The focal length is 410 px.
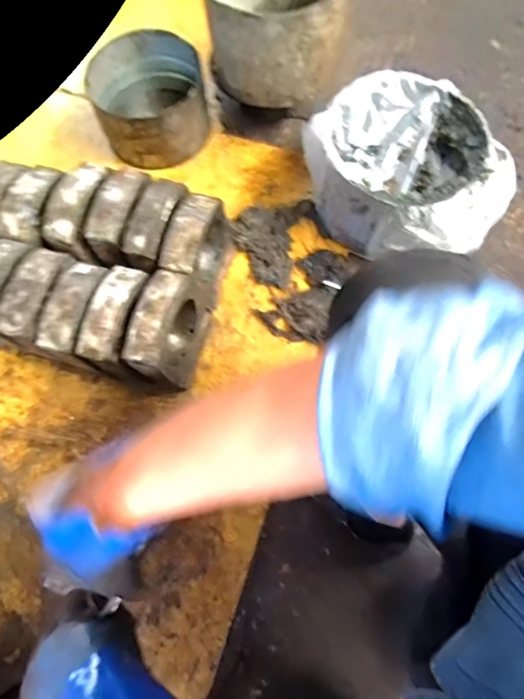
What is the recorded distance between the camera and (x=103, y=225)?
2.395ft

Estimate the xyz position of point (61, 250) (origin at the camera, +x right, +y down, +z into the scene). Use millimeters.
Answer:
(-363, -179, 752)

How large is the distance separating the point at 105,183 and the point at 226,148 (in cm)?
39.0

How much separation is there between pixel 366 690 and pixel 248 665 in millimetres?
200

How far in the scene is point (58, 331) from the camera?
0.66 m

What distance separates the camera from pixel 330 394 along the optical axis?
0.19m

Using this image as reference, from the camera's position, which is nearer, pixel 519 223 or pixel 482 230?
pixel 482 230

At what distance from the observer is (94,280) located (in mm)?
690

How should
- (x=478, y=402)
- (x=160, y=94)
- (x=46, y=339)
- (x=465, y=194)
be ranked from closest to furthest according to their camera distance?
1. (x=478, y=402)
2. (x=46, y=339)
3. (x=465, y=194)
4. (x=160, y=94)

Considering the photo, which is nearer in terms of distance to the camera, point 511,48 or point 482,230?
point 482,230

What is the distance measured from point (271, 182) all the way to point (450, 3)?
37.25 inches

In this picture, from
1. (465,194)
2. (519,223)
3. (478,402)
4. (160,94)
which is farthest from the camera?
(160,94)

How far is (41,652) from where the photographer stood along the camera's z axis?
38.0 cm

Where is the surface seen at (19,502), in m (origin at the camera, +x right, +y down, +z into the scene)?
(-0.434, 0.274, 0.741)

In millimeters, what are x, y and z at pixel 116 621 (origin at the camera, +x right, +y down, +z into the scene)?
(-144, 269, 409)

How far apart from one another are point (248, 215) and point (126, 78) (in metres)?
0.50

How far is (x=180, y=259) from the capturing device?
27.64 inches

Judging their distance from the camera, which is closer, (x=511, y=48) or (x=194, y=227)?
(x=194, y=227)

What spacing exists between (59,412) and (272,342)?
0.43 meters

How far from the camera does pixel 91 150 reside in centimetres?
105.0

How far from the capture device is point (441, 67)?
3.865 ft

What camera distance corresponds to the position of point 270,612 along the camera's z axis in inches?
27.02

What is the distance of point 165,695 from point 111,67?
1198mm
